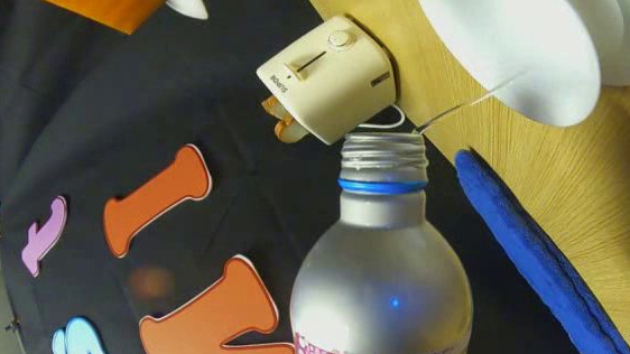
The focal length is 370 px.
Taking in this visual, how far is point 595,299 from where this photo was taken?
0.237 meters

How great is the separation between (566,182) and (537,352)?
308mm

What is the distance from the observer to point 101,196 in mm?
728

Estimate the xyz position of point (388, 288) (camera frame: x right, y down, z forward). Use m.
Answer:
(0.018, 0.031, 0.084)

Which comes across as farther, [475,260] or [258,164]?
[258,164]

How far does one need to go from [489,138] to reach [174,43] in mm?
662

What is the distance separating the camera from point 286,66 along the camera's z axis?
402 mm

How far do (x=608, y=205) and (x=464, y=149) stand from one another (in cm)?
23.7

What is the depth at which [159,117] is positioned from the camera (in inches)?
27.43

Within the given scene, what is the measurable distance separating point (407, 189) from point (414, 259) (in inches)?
0.83

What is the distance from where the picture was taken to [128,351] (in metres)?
0.563

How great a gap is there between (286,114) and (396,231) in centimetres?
41.3

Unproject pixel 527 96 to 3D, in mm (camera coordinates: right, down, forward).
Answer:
(67, -33, 100)

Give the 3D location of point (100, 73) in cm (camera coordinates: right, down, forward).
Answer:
(-50.0, -29.7, 69.5)

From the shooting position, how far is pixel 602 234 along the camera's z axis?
18.5cm

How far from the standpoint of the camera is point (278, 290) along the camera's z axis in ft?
1.646

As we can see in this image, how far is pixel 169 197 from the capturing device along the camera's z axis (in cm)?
68.4

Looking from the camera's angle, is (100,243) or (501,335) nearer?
(501,335)

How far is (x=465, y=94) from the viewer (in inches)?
11.67

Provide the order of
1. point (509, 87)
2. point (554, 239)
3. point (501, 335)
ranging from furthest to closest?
point (501, 335) > point (554, 239) > point (509, 87)

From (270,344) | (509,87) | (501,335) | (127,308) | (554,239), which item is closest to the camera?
(509,87)

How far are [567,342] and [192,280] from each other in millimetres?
600

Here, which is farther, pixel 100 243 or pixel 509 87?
pixel 100 243
